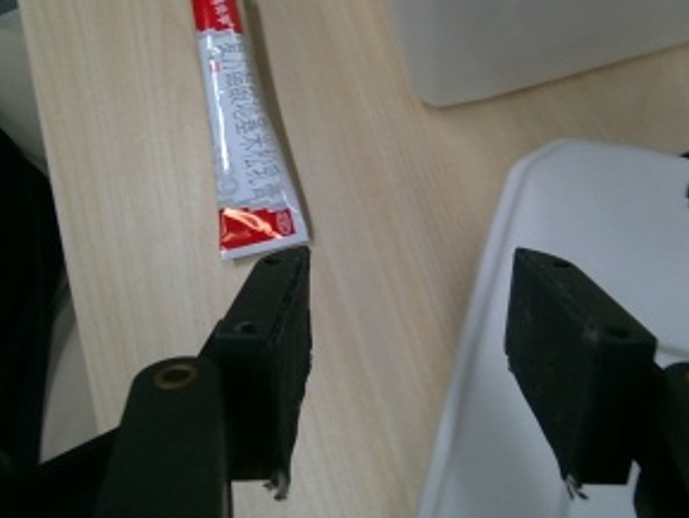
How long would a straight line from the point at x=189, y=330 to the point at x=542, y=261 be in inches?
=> 5.9
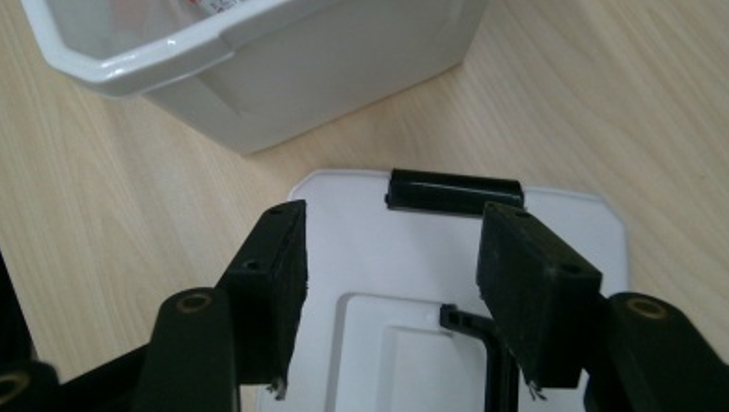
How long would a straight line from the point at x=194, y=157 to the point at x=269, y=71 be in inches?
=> 4.6
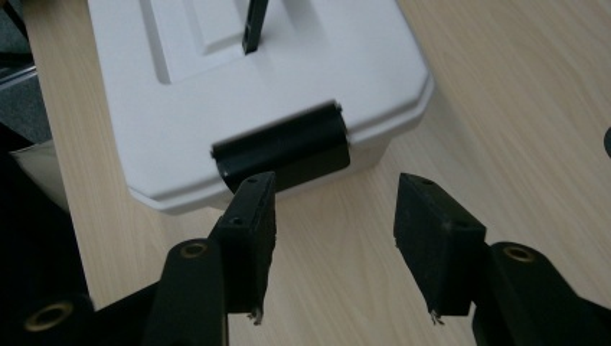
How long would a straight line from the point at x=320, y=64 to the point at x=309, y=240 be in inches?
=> 6.8
